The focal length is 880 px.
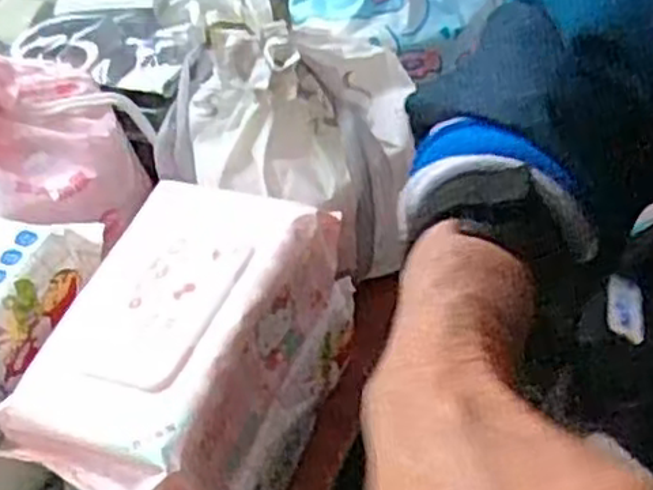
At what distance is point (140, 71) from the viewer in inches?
25.03

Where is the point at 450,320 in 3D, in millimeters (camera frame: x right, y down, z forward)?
(36, 22, 250)

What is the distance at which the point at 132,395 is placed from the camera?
426mm

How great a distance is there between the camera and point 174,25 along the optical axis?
650 mm

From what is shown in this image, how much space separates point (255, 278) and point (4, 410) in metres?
0.135

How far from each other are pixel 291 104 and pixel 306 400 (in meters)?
0.176

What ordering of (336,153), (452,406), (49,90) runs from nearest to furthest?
(452,406) < (336,153) < (49,90)

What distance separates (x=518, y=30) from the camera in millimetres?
343

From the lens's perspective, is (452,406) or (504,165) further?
(504,165)

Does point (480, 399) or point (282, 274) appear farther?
point (282, 274)

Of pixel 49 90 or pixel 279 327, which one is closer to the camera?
pixel 279 327

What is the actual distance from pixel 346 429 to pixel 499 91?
11.78 inches

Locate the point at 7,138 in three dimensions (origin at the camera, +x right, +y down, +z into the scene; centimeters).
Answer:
(-20.4, -6.9, 59.0)

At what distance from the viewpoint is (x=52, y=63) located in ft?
2.133

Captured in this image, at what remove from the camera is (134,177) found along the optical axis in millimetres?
634

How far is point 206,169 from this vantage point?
569 millimetres

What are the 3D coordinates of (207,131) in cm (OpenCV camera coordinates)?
(-7.6, -7.3, 57.8)

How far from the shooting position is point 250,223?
48.0 cm

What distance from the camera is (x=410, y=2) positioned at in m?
0.603

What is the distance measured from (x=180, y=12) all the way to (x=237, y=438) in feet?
1.118

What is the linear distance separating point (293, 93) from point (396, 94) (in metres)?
0.083

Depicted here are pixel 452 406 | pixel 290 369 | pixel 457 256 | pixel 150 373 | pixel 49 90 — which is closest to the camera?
pixel 452 406

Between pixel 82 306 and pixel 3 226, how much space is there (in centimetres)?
8.0
